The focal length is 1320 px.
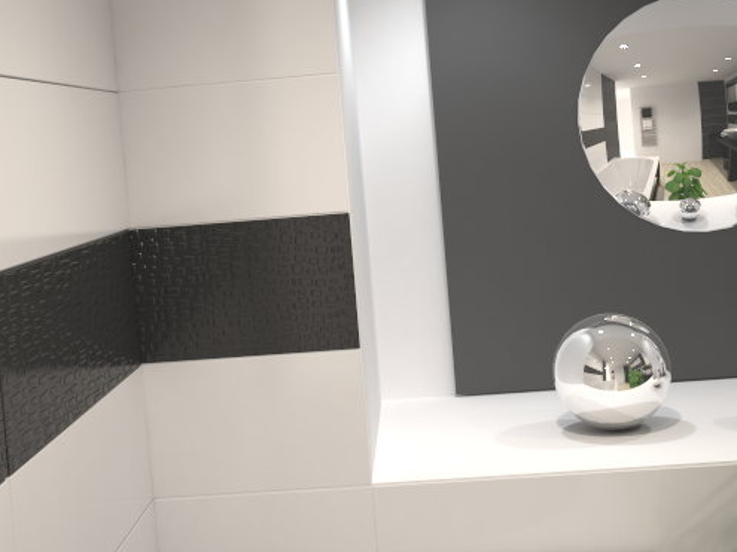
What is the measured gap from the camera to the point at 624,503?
2.71 m

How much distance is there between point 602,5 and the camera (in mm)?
3407

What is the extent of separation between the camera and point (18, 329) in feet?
6.25

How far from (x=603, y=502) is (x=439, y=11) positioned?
1379mm

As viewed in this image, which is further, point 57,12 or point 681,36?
point 681,36

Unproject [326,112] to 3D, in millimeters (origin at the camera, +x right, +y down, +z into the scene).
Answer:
(-84, -331, 2646)

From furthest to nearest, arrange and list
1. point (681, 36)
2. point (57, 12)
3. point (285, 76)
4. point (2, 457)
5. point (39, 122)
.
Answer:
1. point (681, 36)
2. point (285, 76)
3. point (57, 12)
4. point (39, 122)
5. point (2, 457)

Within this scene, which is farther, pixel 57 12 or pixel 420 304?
pixel 420 304

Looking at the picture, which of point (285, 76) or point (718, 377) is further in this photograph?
point (718, 377)

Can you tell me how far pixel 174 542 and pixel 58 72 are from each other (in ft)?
3.45

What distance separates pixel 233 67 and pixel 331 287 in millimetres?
489

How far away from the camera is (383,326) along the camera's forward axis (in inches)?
140

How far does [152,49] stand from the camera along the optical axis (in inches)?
104

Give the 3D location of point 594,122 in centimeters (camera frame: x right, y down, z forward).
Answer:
(59, -40, 343)

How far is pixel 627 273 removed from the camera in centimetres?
348

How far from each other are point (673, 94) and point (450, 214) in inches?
25.5

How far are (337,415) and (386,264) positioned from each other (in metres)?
0.88

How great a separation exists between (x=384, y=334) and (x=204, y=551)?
3.19 ft

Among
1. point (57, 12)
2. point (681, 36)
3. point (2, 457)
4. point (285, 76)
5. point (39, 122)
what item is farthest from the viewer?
point (681, 36)

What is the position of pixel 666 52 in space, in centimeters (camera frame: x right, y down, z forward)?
(76, -57, 338)

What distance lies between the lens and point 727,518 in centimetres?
271

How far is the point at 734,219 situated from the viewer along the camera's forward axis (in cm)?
345

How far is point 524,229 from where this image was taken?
3476 millimetres
